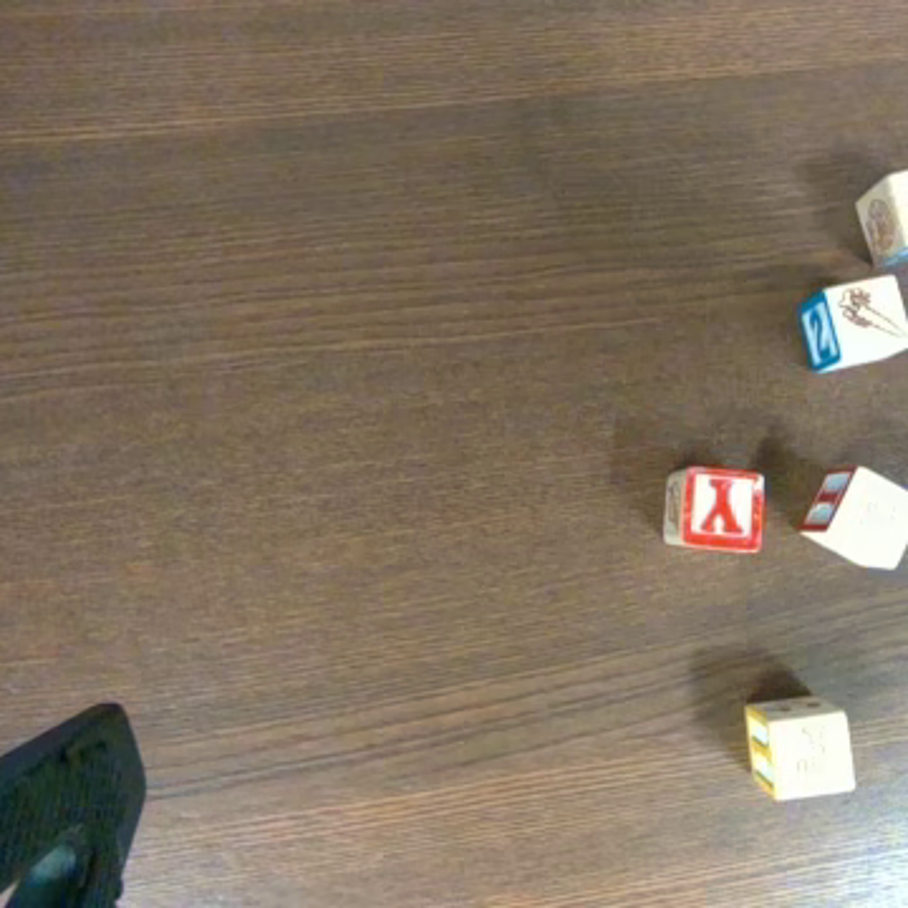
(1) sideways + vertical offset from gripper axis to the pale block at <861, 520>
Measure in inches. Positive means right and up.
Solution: [4.8, -3.5]
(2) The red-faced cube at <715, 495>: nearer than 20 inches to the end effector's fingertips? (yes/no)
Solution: Yes
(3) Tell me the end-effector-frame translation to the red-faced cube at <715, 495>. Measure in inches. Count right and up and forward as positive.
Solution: [2.5, -3.1, 8.0]
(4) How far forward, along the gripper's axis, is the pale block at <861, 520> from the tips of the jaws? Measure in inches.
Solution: 8.0
